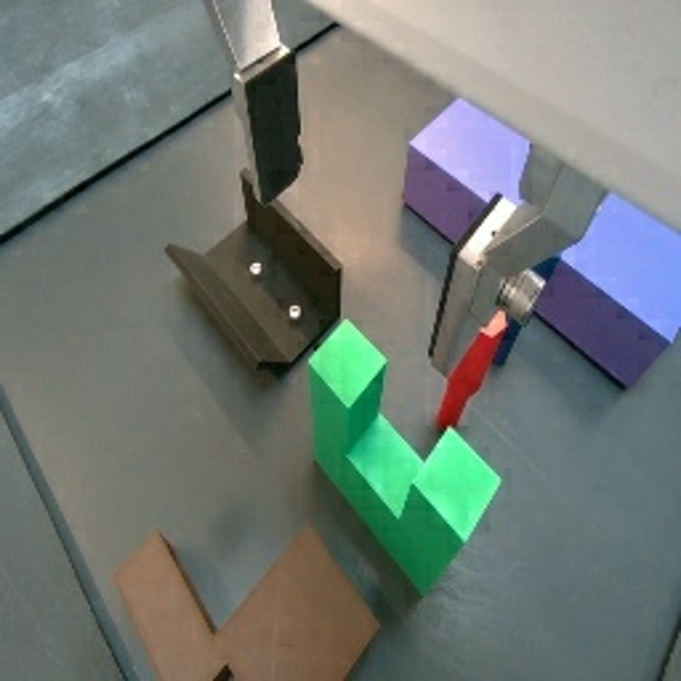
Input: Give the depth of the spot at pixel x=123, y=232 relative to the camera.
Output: The spot at pixel x=123, y=232 has a depth from the camera of 15.6 inches.
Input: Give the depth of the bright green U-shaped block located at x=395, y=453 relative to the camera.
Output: The bright green U-shaped block located at x=395, y=453 has a depth from the camera of 9.7 inches.
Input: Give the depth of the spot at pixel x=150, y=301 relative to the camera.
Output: The spot at pixel x=150, y=301 has a depth from the camera of 14.2 inches.
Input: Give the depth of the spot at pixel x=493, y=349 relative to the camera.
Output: The spot at pixel x=493, y=349 has a depth from the camera of 9.3 inches.
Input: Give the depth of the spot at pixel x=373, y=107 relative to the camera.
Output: The spot at pixel x=373, y=107 has a depth from the camera of 19.0 inches.
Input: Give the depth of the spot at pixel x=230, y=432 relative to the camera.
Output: The spot at pixel x=230, y=432 has a depth from the camera of 12.2 inches.
